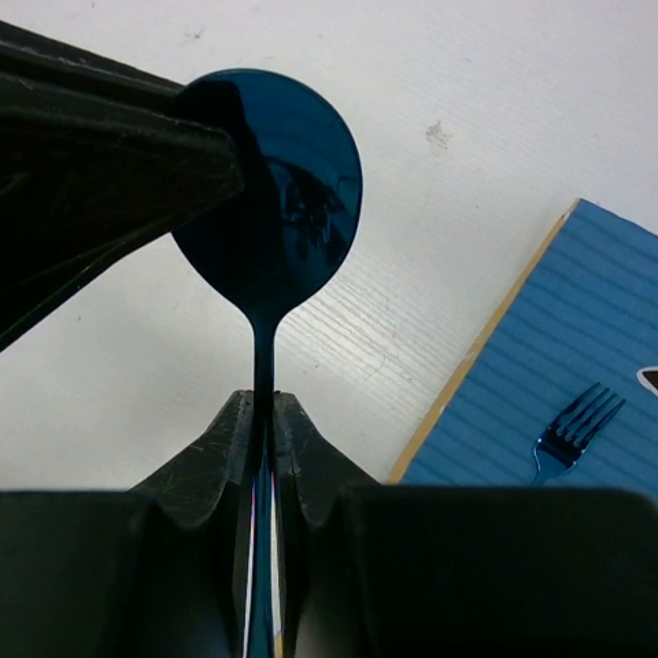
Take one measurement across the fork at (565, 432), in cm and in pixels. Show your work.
Actual size: about 2.3 cm
Endpoints: (552, 422), (585, 448)
Size in the image = sqrt((585 - 552)^2 + (448 - 422)^2) = 42 px
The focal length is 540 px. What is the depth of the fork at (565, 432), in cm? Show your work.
Distance from the camera = focal length * actual size / size in the image = 540 * 2.3 / 42 = 29.6 cm
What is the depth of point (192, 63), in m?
0.395
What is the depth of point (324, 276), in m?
0.120
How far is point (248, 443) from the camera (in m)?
0.112
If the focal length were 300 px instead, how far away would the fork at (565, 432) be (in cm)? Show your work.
Distance from the camera = focal length * actual size / size in the image = 300 * 2.3 / 42 = 16.4 cm
